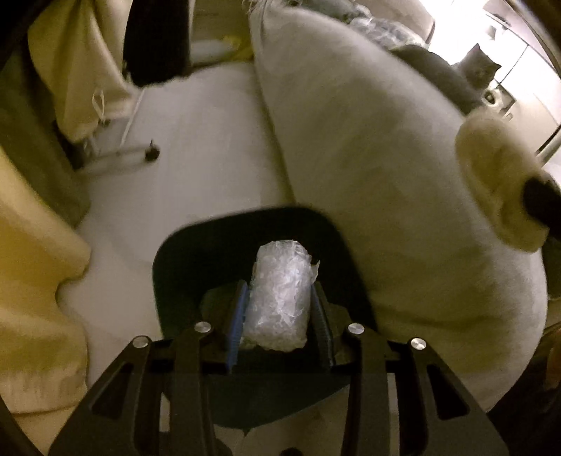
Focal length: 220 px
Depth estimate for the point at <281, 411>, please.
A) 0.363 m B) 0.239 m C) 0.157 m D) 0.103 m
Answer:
C)
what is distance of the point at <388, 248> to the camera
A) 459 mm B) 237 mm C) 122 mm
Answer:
B)
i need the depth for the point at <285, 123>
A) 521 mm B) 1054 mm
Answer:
A)
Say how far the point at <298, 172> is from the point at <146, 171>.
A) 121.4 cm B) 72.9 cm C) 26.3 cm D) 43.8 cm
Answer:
D)
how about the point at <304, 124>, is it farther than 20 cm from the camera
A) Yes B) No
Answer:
A)
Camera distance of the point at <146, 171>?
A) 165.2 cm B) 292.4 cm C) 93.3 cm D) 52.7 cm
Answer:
D)
